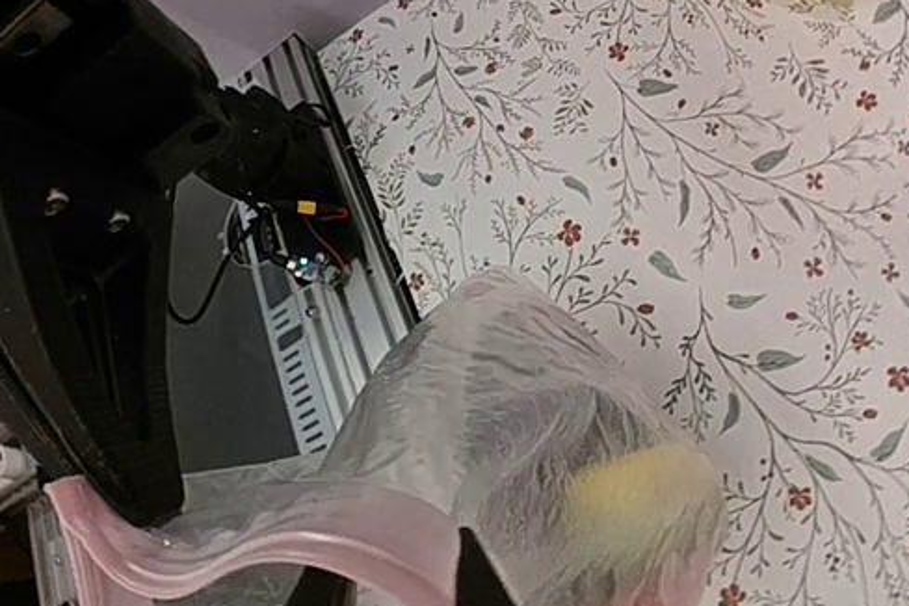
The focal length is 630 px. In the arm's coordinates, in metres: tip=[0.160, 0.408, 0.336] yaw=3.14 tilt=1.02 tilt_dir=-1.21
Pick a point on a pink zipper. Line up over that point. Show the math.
Pink zipper: pixel (192, 564)
Spot straight below the gripper: (659, 515)
Error right in the image ≈ -0.029 m
Error up in the image ≈ -0.002 m
Image right, in the arm's axes = (cos(yaw), sin(yaw)) = (cos(3.14), sin(3.14)) = (-1.000, 0.002)
Image up, in the arm's axes = (-sin(yaw), cos(yaw)) = (-0.002, -1.000)
Move = error right × image right + error up × image up = -0.029 × (-1.000, 0.002) + (-0.002) × (-0.002, -1.000) = (0.029, 0.002) m
Target = tip + move = (0.160, 0.408) + (0.029, 0.002) = (0.189, 0.410) m
Distance to move = √(0.029² + 0.002²) = 0.029 m
Lined up before moving (within 0.02 m)? 0.029 ≥ 0.02, so no
